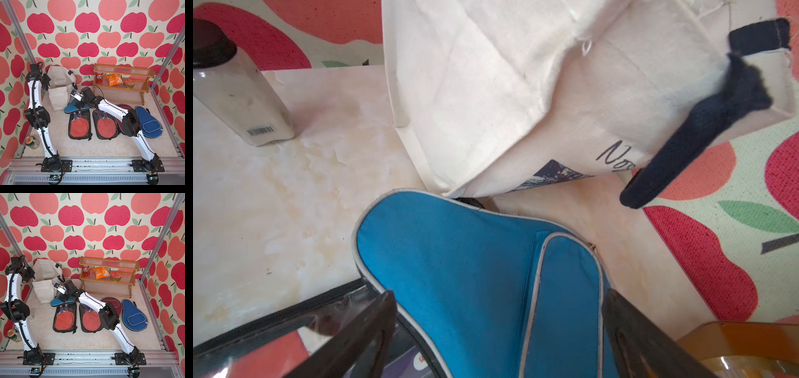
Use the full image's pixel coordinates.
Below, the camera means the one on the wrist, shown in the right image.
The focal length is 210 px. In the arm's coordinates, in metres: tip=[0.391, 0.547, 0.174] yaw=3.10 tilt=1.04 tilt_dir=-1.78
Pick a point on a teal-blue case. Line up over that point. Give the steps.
Teal-blue case: pixel (471, 268)
Going straight down, the gripper lands at: (465, 312)
Offset right in the picture ≈ 0.003 m
Offset up in the picture ≈ 0.032 m
Picture right, in the arm's axes = (cos(yaw), sin(yaw)) = (cos(3.10), sin(3.10)) = (-0.999, 0.042)
Picture up, in the arm's axes = (-sin(yaw), cos(yaw)) = (-0.042, -0.999)
Move = offset right · picture right + offset up · picture up = 0.003 · (-0.999, 0.042) + 0.032 · (-0.042, -0.999) = (-0.004, -0.032) m
Target = tip + move = (0.391, 0.547) + (-0.004, -0.032) = (0.387, 0.515) m
Distance to move = √((-0.004)² + (-0.032)²) = 0.032 m
Lined up before the move (within 0.02 m)? 0.032 ≥ 0.02, so no
